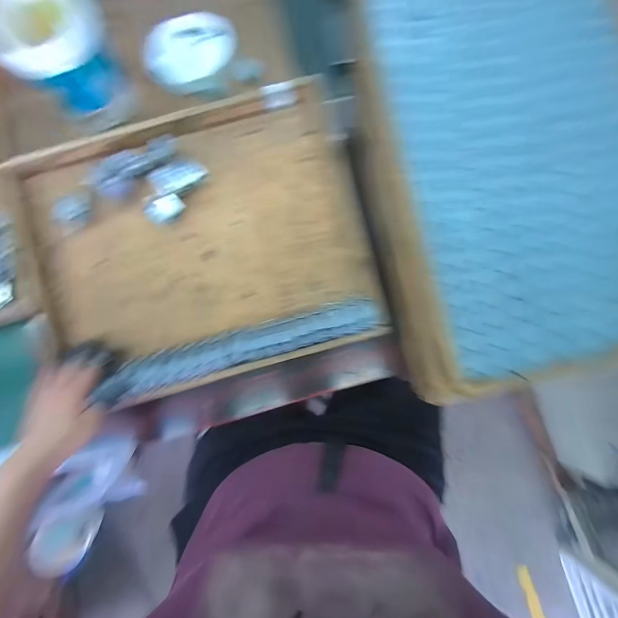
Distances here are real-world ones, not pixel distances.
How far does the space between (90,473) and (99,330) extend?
58.2cm

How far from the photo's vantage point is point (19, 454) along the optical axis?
338 mm

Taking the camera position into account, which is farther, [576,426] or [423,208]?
[576,426]

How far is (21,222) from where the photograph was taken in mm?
432

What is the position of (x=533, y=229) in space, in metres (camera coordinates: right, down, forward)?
(0.247, -0.088, 0.333)

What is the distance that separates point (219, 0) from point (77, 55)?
0.417 m

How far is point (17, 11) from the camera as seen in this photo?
313 mm

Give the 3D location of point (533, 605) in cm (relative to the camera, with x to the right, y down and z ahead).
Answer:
(75.3, 99.9, 100.3)

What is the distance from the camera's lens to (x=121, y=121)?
48.0cm

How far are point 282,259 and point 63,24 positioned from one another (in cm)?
38.0

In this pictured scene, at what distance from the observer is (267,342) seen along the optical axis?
0.418 metres

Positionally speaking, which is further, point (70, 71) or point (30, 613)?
point (30, 613)

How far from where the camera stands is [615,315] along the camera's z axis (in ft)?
1.076

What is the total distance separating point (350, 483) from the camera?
0.342 metres

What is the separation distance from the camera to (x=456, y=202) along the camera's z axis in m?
0.341

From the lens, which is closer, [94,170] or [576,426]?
[94,170]

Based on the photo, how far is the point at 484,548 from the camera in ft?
3.568

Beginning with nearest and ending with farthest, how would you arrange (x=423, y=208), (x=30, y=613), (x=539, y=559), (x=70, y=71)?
(x=423, y=208) < (x=70, y=71) < (x=30, y=613) < (x=539, y=559)

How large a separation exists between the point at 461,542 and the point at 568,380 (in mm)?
711

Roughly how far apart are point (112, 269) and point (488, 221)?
0.536m

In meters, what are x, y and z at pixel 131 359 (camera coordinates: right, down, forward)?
(-0.272, 0.078, 0.443)

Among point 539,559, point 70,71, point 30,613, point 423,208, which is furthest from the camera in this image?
point 539,559

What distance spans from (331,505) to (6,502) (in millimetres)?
351
